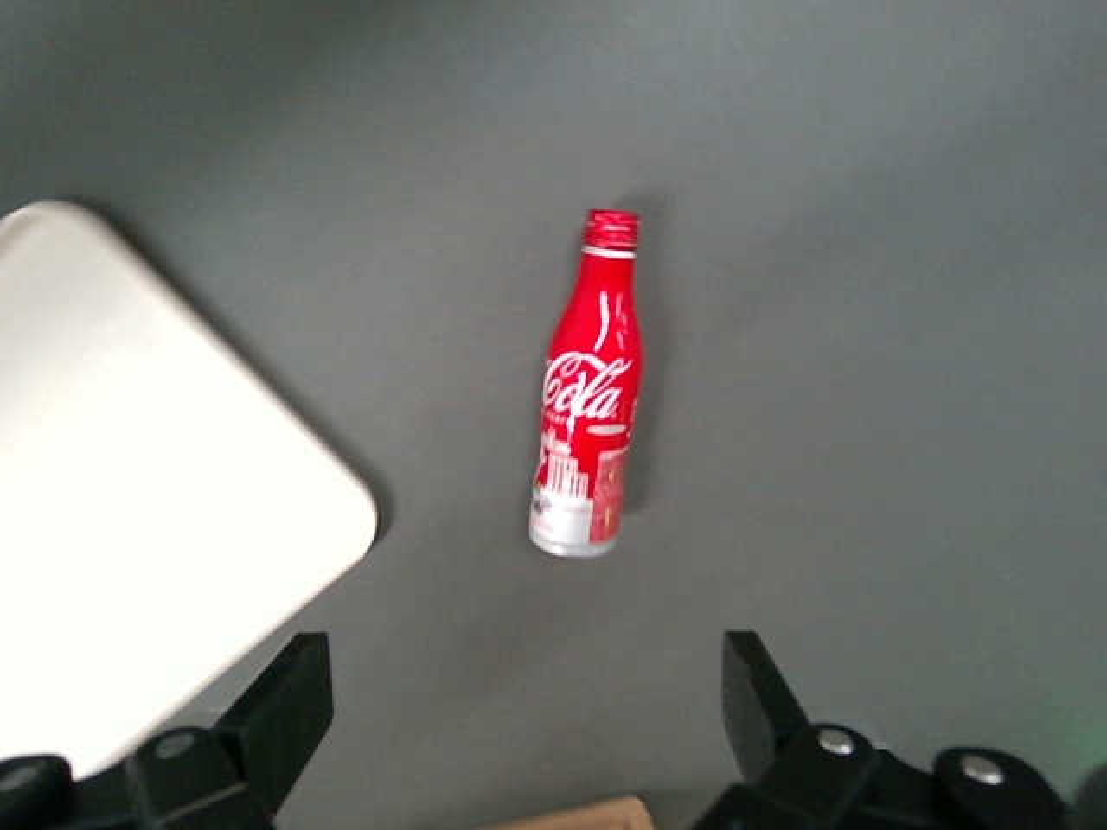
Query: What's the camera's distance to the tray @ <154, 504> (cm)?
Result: 41.9 centimeters
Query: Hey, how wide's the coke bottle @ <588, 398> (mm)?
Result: 53 millimeters
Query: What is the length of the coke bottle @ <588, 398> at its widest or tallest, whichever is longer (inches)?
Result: 7.5 inches
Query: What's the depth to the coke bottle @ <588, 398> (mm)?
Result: 356 millimeters
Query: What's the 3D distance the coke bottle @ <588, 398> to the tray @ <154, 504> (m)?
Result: 0.287 meters
